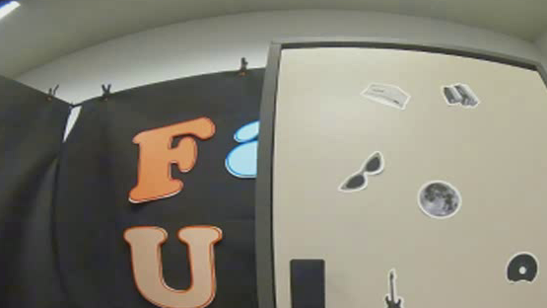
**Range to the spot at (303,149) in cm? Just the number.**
33.3

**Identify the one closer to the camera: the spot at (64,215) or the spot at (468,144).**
spot at (468,144)

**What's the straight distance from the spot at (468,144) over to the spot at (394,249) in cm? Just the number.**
16.1

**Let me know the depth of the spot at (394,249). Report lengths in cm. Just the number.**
27.6

